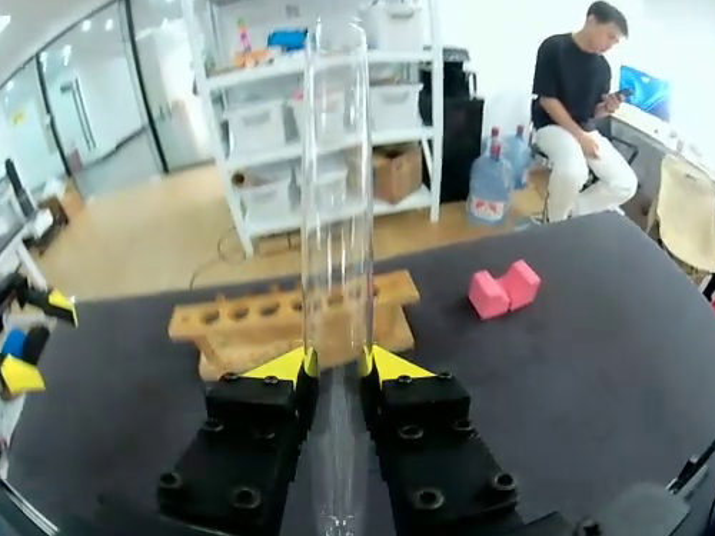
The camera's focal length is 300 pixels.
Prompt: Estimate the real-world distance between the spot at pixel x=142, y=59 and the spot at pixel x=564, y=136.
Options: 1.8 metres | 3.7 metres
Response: 3.7 metres

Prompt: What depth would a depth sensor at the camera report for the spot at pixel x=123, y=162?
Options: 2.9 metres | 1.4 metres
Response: 2.9 metres

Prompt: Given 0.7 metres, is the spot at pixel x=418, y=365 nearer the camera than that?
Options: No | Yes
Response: Yes

